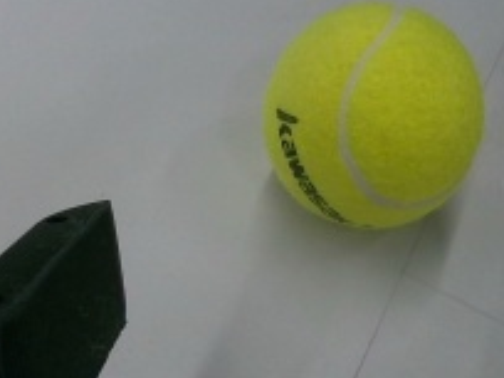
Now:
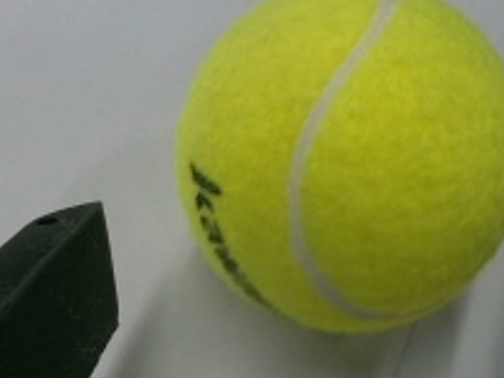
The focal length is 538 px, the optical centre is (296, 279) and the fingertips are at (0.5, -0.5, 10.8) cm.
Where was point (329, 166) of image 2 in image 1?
[362, 99]
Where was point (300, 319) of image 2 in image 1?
[339, 205]
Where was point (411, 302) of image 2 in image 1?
[411, 191]
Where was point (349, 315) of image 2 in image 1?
[372, 199]
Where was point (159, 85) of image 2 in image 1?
[236, 84]
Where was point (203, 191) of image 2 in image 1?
[285, 123]
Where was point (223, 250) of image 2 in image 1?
[295, 161]
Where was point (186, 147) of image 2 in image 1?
[274, 99]
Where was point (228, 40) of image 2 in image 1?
[302, 36]
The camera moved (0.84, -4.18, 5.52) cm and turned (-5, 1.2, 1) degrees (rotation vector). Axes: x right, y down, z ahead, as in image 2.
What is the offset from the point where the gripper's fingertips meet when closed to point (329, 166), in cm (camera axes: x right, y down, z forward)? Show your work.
In image 1: (362, 99)
Lens distortion: small
Without the rotation = (362, 99) rotated by (5, -1.2, -1) degrees = (349, 45)
Parallax in y = 45 - 166 = -121 px
Pixels from centre = 45 - 279 = -234 px
Depth = (focal length × move down - pixels from centre × move ahead) / parallax = (538 × (-4.18) - (-234) × 5.52) / (-121) = (-2248.84 - (-1291.68)) / (-121) = -957.16 / (-121) = 7.9 cm
Right of the camera = (x - centre x) × depth / focal length = (329 - 296) × 7.9 / 538 = 0.5 cm
Down from the camera = (y - centre y) × depth / focal length = (166 - 279) × 7.9 / 538 = -1.7 cm
Offset = (right, down, depth) - fingertips = (0.5, -1.7, 7.9) - (0.5, -0.5, 10.8) = (0.0, -1.2, -2.9) cm
Is that point where the fingertips would close? no
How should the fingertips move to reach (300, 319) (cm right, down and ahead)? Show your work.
In image 1: (339, 205)
Lens distortion: small
Without the rotation = (339, 205) rotated by (5, -1.2, -1) degrees = (327, 156)
Parallax in y = 156 - 319 = -163 px
Pixels from centre = 156 - 279 = -123 px
Depth = (focal length × move down - pixels from centre × move ahead) / parallax = (538 × (-4.18) - (-123) × 5.52) / (-163) = (-2248.84 - (-678.96)) / (-163) = -1569.88 / (-163) = 9.6 cm
Right of the camera = (x - centre x) × depth / focal length = (300 - 296) × 9.6 / 538 = 0.1 cm
Down from the camera = (y - centre y) × depth / focal length = (319 - 279) × 9.6 / 538 = 0.7 cm
Offset = (right, down, depth) - fingertips = (0.1, 0.7, 9.6) - (0.5, -0.5, 10.8) = (-0.4, 1.2, -1.2) cm
Is that point where the fingertips would close? yes
